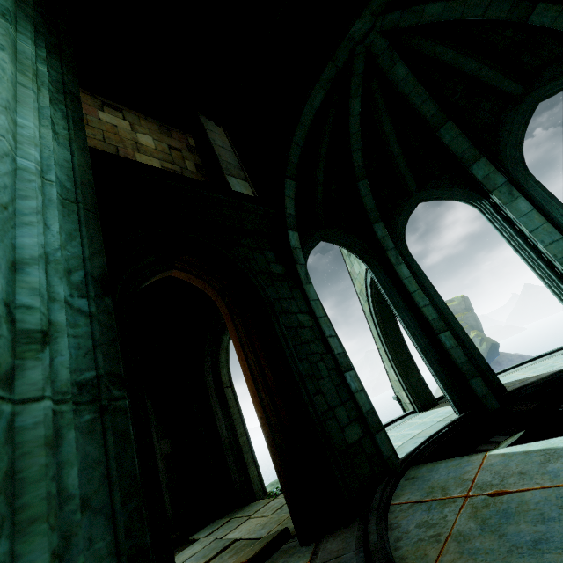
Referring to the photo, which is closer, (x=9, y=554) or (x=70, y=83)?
(x=9, y=554)

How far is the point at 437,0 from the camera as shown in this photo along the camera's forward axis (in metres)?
5.72

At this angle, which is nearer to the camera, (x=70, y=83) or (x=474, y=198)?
(x=70, y=83)

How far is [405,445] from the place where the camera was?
6.51 meters

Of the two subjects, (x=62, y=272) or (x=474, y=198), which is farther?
(x=474, y=198)

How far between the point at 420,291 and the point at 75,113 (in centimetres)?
809

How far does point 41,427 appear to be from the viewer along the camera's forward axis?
0.47m

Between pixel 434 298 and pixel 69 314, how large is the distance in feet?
28.1

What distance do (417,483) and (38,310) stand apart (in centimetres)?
566

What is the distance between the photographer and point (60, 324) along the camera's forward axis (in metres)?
0.61

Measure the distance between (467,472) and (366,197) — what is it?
669 cm

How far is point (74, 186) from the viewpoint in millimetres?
904

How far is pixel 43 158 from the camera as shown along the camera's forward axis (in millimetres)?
814

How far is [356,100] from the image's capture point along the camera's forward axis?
701 centimetres

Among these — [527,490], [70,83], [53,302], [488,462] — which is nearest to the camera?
[53,302]

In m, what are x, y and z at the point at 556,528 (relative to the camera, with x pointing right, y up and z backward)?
(2.36, -2.12, -2.41)

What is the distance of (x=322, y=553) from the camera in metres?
3.52

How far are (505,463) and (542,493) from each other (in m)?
1.06

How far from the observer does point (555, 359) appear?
8375 mm

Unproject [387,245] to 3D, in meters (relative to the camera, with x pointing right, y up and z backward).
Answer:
(3.07, 1.03, -8.16)

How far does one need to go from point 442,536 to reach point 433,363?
4806 millimetres

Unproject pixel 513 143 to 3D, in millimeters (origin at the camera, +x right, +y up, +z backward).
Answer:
(5983, 3553, -7266)

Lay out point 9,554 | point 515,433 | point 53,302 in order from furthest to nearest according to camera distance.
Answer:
point 515,433
point 53,302
point 9,554
